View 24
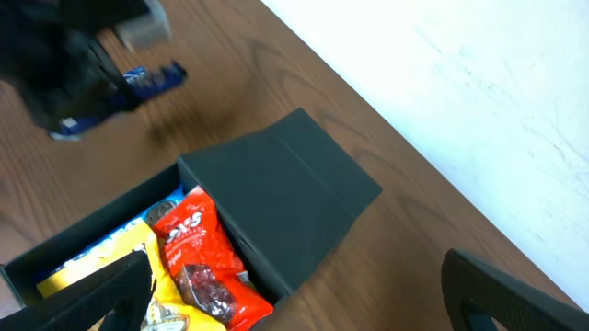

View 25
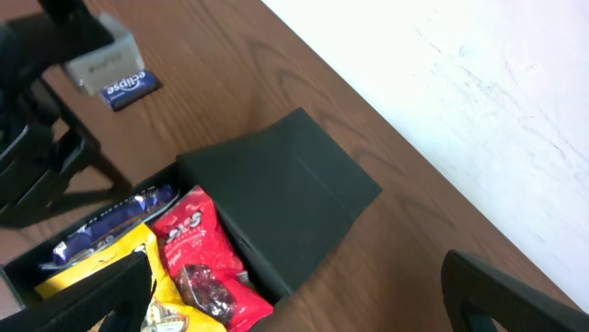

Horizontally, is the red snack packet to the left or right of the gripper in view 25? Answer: Left.
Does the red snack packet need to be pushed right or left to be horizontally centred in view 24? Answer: Right.
